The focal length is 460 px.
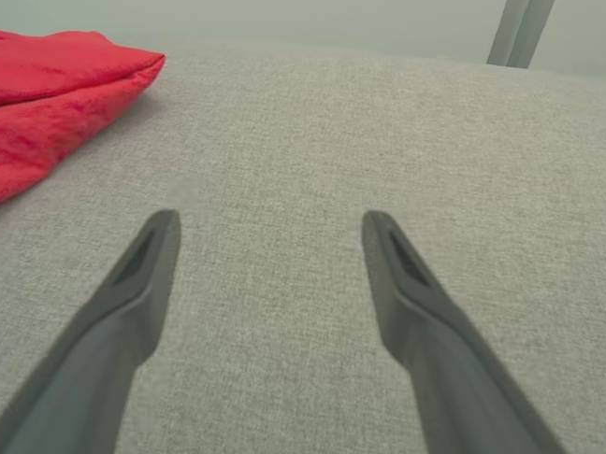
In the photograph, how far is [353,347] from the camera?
7.54 inches

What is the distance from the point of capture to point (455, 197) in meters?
0.259

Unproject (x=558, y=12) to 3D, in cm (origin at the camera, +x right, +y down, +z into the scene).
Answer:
(37.8, -31.8, 68.6)

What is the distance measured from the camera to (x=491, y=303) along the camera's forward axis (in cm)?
21.1

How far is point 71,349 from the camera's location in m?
0.067

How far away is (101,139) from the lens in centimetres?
27.9

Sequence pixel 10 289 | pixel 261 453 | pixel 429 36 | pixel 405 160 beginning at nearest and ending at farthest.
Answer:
1. pixel 261 453
2. pixel 10 289
3. pixel 405 160
4. pixel 429 36

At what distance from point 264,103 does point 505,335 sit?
21.6 centimetres

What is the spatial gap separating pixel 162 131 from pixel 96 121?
0.042 metres

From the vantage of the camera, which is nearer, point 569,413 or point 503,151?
point 569,413

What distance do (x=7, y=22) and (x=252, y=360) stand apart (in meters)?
0.891

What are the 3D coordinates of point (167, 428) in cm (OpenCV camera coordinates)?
(-4.9, 7.3, 16.4)

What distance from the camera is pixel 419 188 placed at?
263 mm

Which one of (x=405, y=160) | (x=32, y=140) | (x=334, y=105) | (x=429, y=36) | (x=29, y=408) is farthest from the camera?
(x=429, y=36)

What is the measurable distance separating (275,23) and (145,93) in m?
0.463

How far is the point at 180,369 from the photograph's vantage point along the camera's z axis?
0.178 meters

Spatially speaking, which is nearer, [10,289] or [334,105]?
[10,289]

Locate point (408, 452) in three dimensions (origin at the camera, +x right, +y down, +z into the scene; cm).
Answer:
(3.7, 7.9, 16.8)

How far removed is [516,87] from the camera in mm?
386

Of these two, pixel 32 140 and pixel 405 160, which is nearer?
pixel 32 140

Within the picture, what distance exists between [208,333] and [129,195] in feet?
0.321

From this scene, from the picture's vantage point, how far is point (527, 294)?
216 mm

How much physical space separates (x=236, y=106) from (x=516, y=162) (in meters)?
0.187
